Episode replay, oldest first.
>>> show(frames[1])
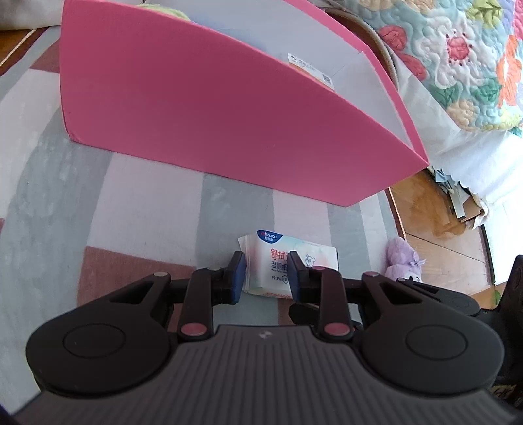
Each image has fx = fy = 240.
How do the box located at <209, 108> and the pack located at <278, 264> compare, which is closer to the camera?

The box.

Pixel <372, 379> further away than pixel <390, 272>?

No.

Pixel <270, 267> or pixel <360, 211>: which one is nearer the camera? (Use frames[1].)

Pixel <270, 267>.

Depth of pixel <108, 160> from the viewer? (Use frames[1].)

14.1 centimetres.

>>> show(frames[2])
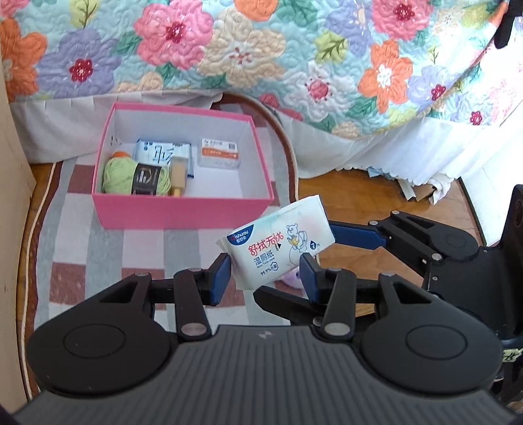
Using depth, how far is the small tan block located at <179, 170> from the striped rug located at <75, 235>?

22.6 centimetres.

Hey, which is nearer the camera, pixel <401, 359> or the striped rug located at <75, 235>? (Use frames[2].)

Pixel <401, 359>.

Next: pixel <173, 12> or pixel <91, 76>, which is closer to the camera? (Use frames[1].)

Pixel <91, 76>.

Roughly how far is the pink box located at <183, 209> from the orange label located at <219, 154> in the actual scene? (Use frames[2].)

18.1 centimetres.

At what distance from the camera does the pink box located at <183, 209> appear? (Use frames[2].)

35.5 centimetres.

